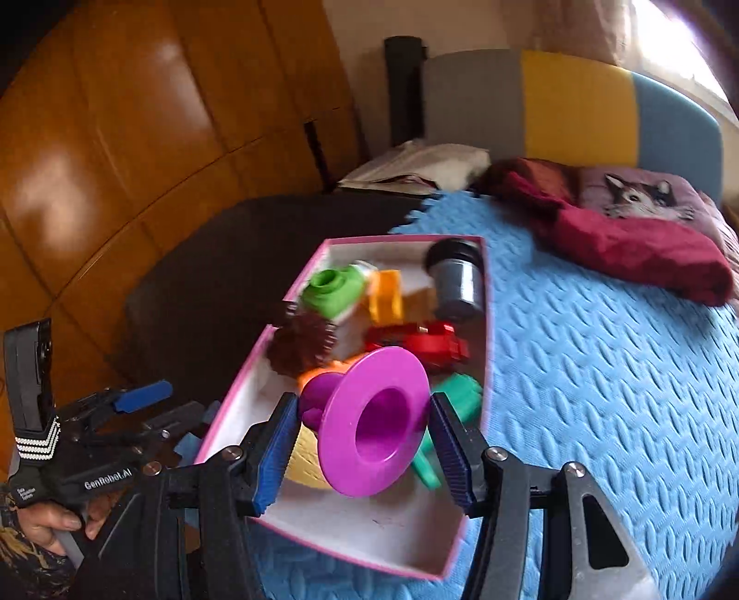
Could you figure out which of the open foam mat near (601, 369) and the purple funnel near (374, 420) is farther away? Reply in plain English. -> The open foam mat.
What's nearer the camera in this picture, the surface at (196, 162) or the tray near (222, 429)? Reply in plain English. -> The tray near (222, 429) is closest.
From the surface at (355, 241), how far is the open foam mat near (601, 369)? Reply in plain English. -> approx 11 in
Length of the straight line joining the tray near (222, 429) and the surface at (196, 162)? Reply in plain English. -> Around 37 in, point to point.
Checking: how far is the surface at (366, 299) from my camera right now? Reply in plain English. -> 10 in, roughly.
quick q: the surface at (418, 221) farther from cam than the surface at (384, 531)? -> yes
